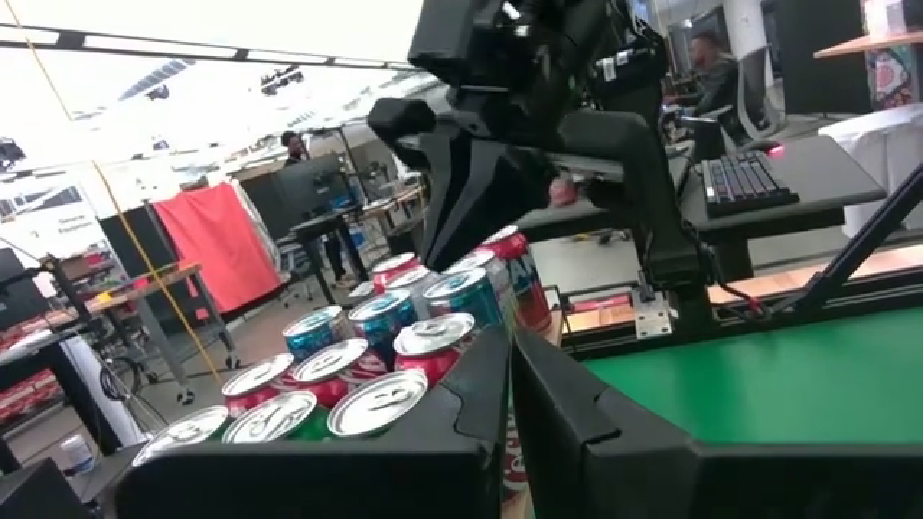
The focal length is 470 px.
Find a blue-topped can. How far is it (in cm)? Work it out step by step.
Position in the image: (319, 330)
Edges: (287, 345), (345, 317)
Size in pixels = sqrt((345 - 287)^2 + (345 - 317)^2) = 64 px
Physical size: about 5.0 cm
Depth = focal length * physical size / size in pixels = 470 * 5.0 / 64 = 36.7 cm
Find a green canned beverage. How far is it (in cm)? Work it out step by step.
Position in the image: (385, 397)
Edges: (335, 435), (423, 372)
Size in pixels = sqrt((423 - 335)^2 + (435 - 372)^2) = 108 px
Physical size: about 5.6 cm
Depth = focal length * physical size / size in pixels = 470 * 5.6 / 108 = 24.4 cm
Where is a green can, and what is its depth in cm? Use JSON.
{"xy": [290, 417], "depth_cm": 24.9}
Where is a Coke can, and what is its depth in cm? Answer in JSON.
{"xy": [343, 365], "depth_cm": 30.3}
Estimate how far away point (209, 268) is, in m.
4.653
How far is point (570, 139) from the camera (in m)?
0.225
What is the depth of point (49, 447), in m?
2.847
